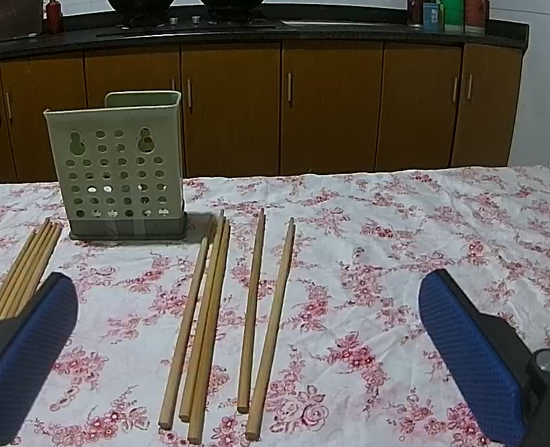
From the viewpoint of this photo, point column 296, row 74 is 4.9 feet away.
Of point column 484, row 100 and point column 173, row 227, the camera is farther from point column 484, row 100.
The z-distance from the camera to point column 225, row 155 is 5.3 feet.
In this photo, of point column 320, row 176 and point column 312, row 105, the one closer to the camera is point column 320, row 176.
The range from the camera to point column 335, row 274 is 1.3 feet.
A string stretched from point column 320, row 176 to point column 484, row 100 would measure 4.8 feet.
